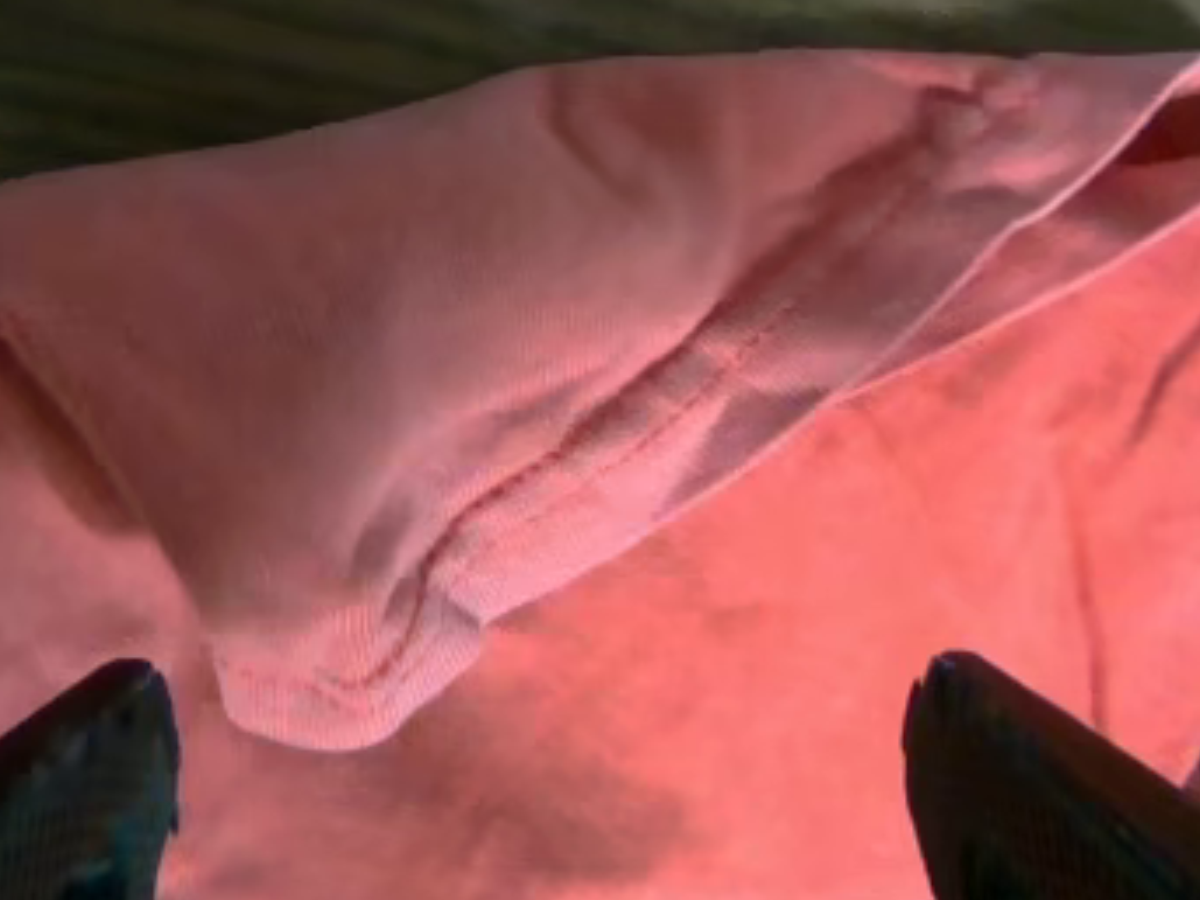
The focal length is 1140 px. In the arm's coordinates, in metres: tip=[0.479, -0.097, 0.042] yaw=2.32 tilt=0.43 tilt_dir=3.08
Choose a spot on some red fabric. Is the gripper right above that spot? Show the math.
Red fabric: pixel (586, 400)
Spot straight below the gripper: (439, 567)
Gap right in the image ≈ 0.018 m
Gap up in the image ≈ 0.018 m
Image right, in the arm's axes = (cos(yaw), sin(yaw)) = (cos(2.32), sin(2.32)) = (-0.681, 0.732)
Image up, in the arm's axes = (-sin(yaw), cos(yaw)) = (-0.732, -0.681)
Move = gap right × image right + gap up × image up = 0.018 × (-0.681, 0.732) + 0.018 × (-0.732, -0.681) = (-0.025, 0.001) m
Target = tip + move = (0.479, -0.097) + (-0.025, 0.001) = (0.454, -0.096) m
Distance to move = √((-0.025)² + 0.001²) = 0.025 m
Lined up (within 0.02 m)? 0.025 ≥ 0.02, so no
